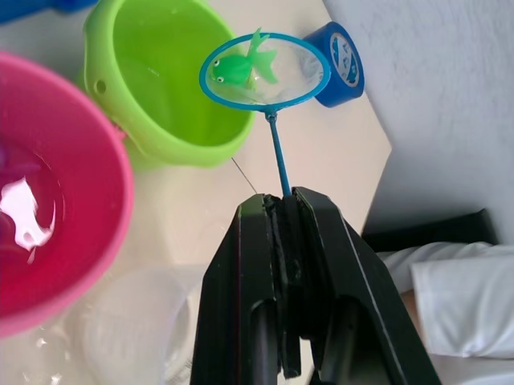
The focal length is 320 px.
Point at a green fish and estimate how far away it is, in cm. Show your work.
Location: (233, 68)
Edge pixels: (217, 59), (275, 55)
Size in the image = √((275 − 217)² + (59 − 55)²) = 58 px
Actual size ≈ 3.9 cm
Depth = focal length × actual size ÷ size in the image = 320 × 3.9 ÷ 58 = 21.5 cm
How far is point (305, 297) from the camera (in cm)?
6.3
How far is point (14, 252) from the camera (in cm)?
18.1
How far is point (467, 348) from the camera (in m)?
0.61
